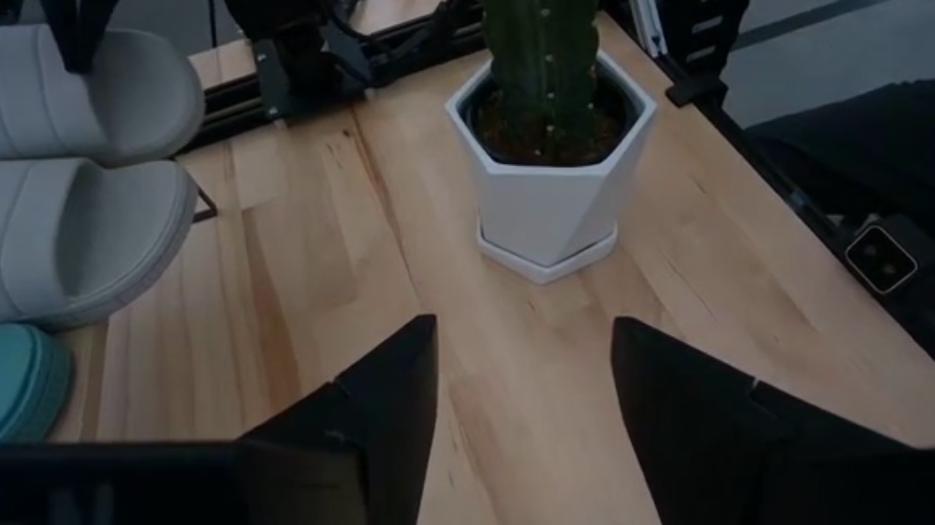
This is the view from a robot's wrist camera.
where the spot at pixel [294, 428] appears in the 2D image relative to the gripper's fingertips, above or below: below
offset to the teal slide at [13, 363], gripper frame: 247 millimetres left, then 86 millimetres down, then 131 millimetres forward
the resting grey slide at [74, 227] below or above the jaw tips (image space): above
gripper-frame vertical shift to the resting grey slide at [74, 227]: 33 millimetres down
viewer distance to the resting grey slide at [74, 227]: 306 millimetres
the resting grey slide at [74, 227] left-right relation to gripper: left
